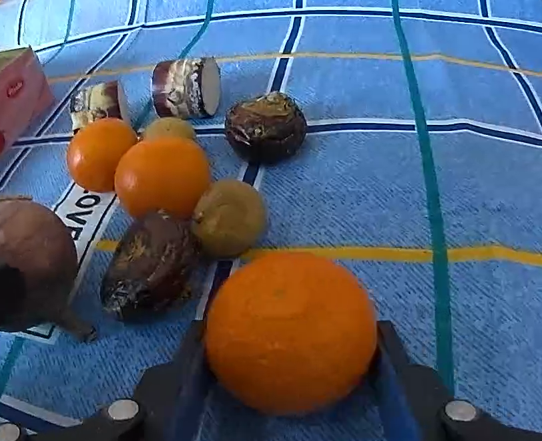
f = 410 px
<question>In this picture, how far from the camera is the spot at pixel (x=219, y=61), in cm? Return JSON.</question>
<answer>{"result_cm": 26.4}</answer>
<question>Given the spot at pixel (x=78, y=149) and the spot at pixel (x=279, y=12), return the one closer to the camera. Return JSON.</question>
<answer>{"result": "spot at pixel (x=78, y=149)"}</answer>
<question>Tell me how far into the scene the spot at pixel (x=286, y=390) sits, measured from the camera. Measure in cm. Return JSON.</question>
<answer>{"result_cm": 9.4}</answer>
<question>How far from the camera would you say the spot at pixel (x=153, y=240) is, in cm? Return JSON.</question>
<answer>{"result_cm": 12.9}</answer>
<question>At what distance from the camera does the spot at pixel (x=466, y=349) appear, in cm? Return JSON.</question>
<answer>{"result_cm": 11.5}</answer>
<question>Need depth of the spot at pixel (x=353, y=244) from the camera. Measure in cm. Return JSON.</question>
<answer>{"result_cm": 14.8}</answer>
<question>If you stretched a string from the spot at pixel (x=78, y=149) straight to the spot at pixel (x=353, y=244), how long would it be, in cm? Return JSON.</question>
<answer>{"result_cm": 12.9}</answer>
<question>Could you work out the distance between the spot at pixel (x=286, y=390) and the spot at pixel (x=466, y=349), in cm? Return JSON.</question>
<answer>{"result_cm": 6.2}</answer>
